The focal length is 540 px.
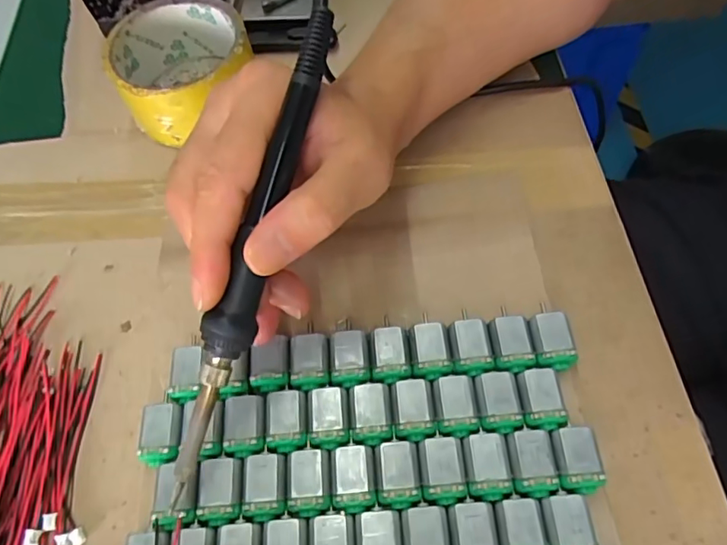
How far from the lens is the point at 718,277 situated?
1.248 ft

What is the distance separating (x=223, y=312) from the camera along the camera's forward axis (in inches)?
8.34

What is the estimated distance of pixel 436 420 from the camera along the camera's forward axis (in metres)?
0.239

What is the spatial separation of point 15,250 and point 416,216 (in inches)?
9.18

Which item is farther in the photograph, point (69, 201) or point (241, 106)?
point (69, 201)

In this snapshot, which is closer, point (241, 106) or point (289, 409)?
point (241, 106)

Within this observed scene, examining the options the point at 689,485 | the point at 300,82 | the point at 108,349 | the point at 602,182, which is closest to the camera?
the point at 300,82

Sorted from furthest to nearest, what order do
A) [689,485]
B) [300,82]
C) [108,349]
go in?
[108,349], [689,485], [300,82]

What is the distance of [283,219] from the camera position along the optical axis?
201mm

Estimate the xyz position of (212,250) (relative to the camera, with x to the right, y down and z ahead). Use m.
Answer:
(-0.057, -0.008, 0.203)

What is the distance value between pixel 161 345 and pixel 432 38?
21.2 cm

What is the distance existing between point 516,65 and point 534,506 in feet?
0.835

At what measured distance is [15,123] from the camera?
29.79 inches

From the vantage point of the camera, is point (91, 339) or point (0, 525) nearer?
point (0, 525)

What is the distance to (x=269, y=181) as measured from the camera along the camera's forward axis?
0.219 m

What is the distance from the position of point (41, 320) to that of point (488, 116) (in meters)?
0.286

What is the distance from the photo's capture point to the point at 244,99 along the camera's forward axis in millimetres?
217

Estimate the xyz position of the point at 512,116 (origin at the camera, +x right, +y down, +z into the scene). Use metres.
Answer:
(0.095, -0.099, 0.341)

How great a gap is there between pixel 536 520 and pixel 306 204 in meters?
0.157

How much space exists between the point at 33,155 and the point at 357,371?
25.8 cm

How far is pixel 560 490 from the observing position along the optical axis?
224mm

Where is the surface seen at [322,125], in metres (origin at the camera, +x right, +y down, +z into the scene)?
(-0.017, -0.063, 0.228)

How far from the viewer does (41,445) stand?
0.256 m
